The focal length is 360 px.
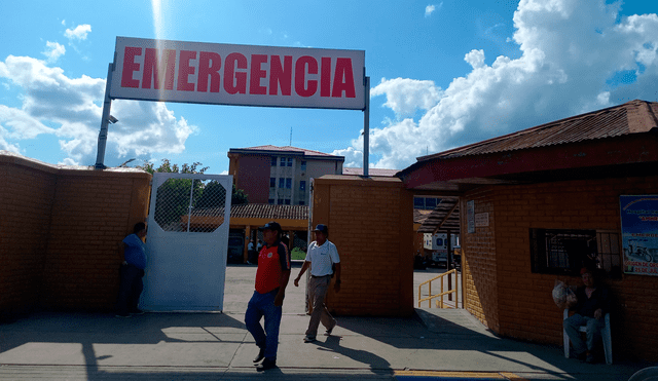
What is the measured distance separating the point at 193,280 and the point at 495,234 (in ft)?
18.3

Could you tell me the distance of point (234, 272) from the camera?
1666cm

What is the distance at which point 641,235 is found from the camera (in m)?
4.94

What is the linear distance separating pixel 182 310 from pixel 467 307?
5.76 meters

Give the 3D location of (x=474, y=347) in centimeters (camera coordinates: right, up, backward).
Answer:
(213, -230, -526)

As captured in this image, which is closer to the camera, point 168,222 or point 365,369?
point 365,369

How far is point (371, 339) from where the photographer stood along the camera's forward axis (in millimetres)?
5457

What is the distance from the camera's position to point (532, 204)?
19.2 ft

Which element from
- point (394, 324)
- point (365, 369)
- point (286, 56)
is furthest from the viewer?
point (286, 56)

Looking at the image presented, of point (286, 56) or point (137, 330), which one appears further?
point (286, 56)

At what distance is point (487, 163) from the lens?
510cm

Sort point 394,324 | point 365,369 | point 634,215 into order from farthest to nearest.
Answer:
point 394,324, point 634,215, point 365,369

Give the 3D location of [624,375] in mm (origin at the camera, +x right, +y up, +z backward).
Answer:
(3514, -2200, -4270)

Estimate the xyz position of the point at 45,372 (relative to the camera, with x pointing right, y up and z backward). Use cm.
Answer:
(-305, -196, -386)

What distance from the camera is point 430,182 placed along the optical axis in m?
6.11

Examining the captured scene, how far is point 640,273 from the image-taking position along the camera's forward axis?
489 centimetres

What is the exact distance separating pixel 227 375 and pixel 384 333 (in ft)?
9.00

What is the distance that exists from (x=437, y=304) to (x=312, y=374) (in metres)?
7.38

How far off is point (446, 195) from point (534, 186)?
1914 millimetres

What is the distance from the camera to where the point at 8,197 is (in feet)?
19.3

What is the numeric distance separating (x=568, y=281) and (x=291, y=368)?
429 cm

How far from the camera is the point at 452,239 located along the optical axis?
2816 cm

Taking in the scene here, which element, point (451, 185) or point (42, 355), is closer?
point (42, 355)
